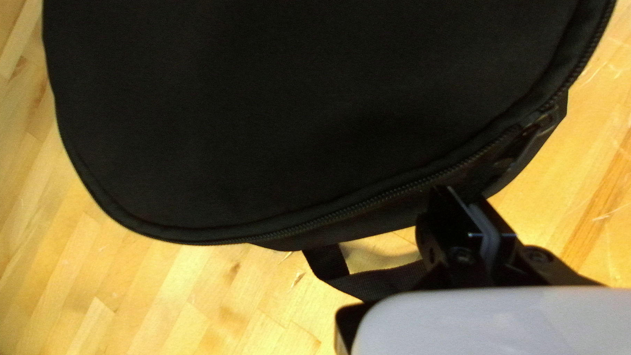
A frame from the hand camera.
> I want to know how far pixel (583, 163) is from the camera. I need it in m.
0.230 m.
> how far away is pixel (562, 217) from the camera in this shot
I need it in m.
0.229 m.
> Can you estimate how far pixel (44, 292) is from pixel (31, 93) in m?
0.205 m.
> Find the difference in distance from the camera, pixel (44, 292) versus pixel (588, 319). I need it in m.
0.270 m.
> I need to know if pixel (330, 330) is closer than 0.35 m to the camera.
Yes.
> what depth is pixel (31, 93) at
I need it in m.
0.378 m.
